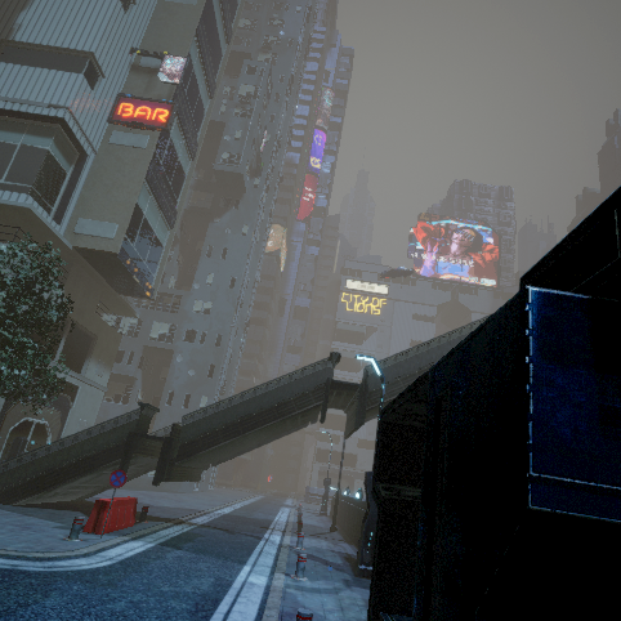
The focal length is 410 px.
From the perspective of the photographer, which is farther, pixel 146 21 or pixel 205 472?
pixel 205 472

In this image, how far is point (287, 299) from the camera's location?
8013cm

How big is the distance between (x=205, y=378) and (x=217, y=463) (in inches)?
754

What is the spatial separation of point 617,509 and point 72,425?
1122 inches

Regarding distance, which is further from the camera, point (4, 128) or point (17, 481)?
point (4, 128)

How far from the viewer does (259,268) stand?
48232 mm

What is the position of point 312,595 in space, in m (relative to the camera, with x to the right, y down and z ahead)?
(0.04, 6.51, 8.82)

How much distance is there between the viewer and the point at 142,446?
602 inches

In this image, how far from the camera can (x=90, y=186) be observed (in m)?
23.3

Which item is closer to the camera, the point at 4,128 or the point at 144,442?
the point at 144,442

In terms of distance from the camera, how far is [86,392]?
1011 inches

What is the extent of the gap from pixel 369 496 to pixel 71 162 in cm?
2276

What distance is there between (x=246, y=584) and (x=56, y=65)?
2650cm

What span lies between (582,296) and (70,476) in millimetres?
16769

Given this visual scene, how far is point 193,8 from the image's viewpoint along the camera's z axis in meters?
29.1

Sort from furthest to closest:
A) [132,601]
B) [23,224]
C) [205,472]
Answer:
1. [205,472]
2. [23,224]
3. [132,601]

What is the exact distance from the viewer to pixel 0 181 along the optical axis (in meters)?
20.4

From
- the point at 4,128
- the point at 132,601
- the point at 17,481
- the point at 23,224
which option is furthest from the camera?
the point at 4,128

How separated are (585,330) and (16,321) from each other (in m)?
15.2

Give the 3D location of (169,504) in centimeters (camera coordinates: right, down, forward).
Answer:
(-796, 1097, 2231)

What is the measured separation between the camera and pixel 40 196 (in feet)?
68.6

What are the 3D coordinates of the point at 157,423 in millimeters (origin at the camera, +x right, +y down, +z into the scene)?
(-13306, 9926, 35111)

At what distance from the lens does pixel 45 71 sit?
73.4 ft
